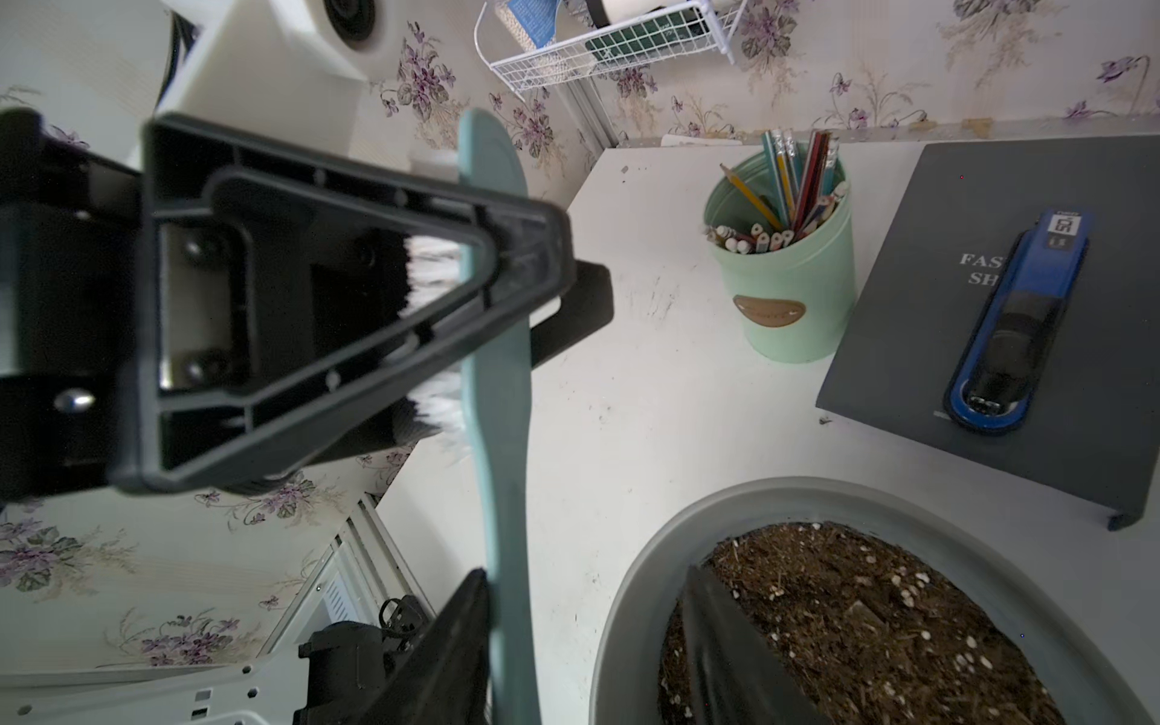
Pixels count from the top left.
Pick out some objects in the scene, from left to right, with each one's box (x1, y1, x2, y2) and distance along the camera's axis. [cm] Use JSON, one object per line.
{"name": "white wire basket", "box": [474, 0, 747, 98], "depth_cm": 34.1}
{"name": "green pencil bucket", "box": [703, 153, 856, 363], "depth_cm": 33.3}
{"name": "blue stapler", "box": [944, 210, 1090, 434], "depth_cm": 25.4}

